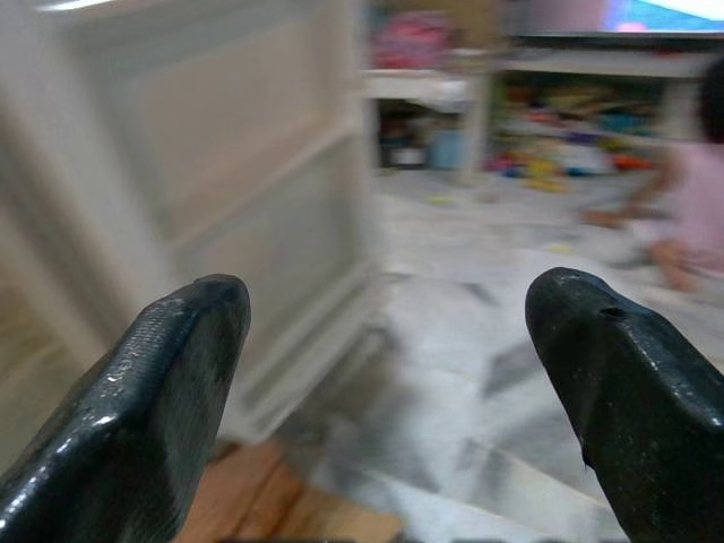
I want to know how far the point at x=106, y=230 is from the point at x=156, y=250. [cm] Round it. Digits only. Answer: 5
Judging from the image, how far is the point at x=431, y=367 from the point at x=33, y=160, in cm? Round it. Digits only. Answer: 88
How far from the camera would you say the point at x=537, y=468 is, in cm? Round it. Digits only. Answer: 88
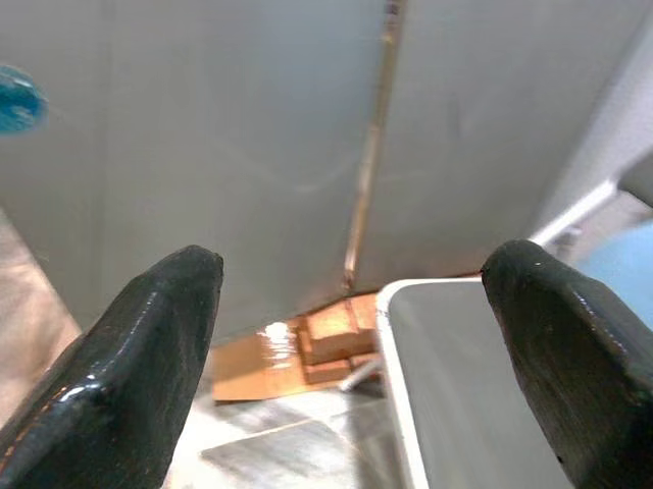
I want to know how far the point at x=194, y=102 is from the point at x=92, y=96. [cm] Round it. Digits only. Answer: 11
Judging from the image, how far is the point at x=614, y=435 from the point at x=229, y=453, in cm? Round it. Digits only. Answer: 89
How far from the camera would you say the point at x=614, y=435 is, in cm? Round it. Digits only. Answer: 6
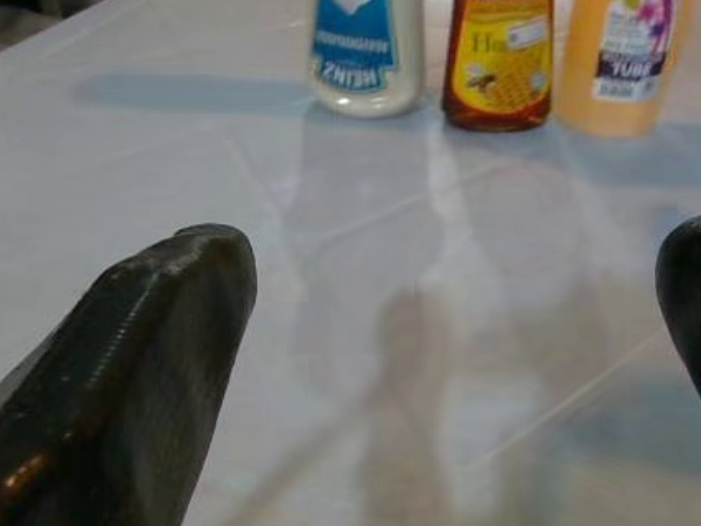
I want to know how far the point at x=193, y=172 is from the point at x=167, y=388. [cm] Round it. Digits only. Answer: 24
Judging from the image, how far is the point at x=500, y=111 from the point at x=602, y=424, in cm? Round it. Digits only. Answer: 17
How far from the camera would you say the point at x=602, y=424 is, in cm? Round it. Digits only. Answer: 19
